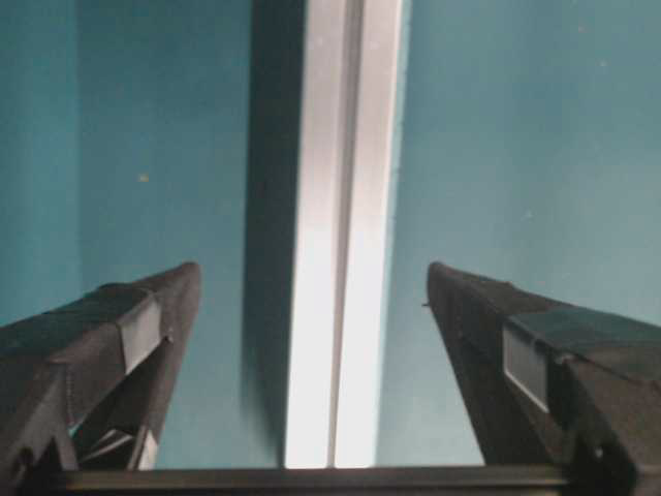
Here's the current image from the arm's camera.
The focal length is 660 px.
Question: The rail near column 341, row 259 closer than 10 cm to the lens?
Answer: no

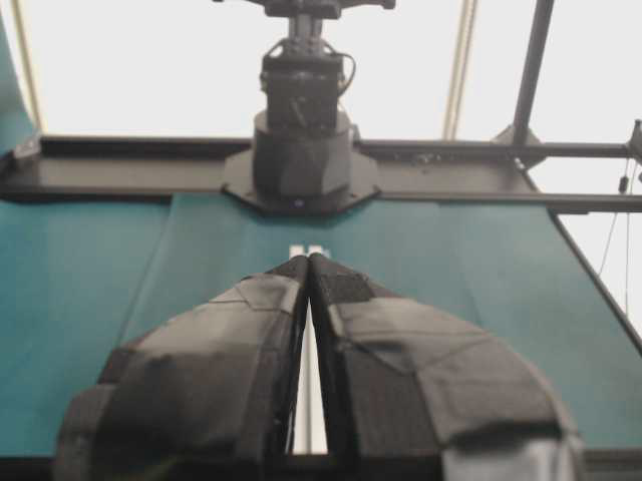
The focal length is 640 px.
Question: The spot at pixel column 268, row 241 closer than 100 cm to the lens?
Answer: yes

